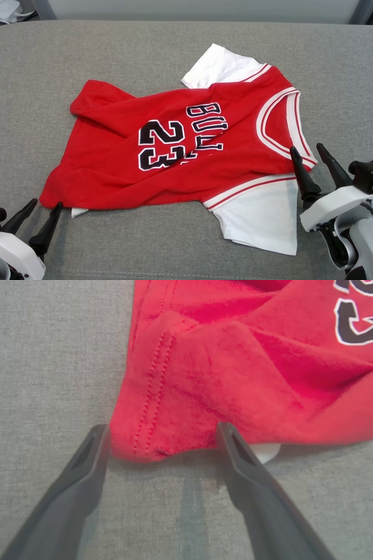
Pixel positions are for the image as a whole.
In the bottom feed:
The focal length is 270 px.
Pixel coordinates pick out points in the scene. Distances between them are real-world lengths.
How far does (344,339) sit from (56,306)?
182 millimetres

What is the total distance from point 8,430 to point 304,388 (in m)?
0.154

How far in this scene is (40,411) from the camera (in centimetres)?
12.4

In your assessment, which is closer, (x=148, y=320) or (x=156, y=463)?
(x=156, y=463)

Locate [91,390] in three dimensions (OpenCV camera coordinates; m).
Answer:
(-0.049, -0.015, 0.134)

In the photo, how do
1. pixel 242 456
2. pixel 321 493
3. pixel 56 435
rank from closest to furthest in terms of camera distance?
pixel 242 456 → pixel 56 435 → pixel 321 493

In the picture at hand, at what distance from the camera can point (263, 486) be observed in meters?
0.077

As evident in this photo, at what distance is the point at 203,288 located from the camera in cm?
18.3

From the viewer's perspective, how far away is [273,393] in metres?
0.121

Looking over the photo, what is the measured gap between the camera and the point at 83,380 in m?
0.136

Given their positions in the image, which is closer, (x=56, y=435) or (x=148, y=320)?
(x=56, y=435)

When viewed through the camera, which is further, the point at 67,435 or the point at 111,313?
the point at 111,313

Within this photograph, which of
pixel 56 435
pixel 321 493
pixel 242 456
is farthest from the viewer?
pixel 321 493

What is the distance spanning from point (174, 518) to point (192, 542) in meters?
0.013

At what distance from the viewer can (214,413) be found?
11.4cm

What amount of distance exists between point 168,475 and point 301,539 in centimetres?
7.2

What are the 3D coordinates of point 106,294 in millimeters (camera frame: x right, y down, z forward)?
(-51, -81, 168)

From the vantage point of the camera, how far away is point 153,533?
0.382ft

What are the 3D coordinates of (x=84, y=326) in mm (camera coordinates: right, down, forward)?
(-60, -55, 152)

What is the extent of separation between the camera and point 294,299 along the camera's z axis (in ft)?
0.522

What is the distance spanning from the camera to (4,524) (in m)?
0.103

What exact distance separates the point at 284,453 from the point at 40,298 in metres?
0.171

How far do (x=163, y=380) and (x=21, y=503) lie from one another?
0.079 m
